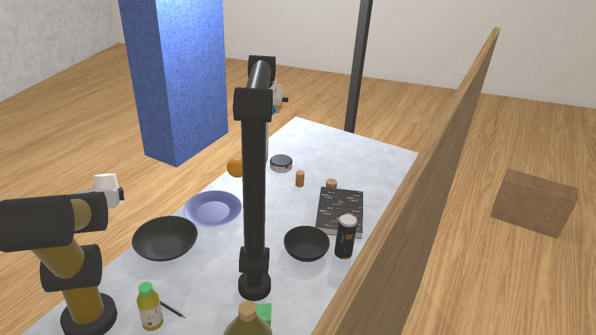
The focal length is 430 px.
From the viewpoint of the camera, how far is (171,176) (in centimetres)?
276.7

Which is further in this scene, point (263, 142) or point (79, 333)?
point (79, 333)

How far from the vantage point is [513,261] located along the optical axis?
2.287 m

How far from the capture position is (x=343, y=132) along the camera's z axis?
1.895 metres

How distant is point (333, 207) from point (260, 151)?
588mm

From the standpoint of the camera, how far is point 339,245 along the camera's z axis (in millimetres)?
1225

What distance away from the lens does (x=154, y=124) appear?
2.745m

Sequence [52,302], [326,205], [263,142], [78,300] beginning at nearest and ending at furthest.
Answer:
[263,142] < [78,300] < [326,205] < [52,302]

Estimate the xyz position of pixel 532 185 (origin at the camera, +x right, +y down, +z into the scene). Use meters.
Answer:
(1.317, 0.099, 2.401)

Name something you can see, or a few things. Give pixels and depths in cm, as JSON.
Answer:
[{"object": "bottle", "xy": [149, 307], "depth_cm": 97.8}, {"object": "cylinder", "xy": [300, 178], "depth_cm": 151.6}, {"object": "can", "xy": [281, 163], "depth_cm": 159.6}, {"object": "bowl", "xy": [306, 243], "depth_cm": 129.2}]

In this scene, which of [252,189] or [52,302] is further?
[52,302]

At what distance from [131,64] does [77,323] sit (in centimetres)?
193.6

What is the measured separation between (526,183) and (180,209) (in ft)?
6.438

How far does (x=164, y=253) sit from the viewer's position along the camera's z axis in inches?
48.36

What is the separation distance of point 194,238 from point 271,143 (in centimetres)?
64.1

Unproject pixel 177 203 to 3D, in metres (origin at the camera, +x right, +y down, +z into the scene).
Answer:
(-0.721, 0.213, 2.549)

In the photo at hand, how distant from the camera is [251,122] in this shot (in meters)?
0.835

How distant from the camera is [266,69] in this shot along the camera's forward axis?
3.502 ft
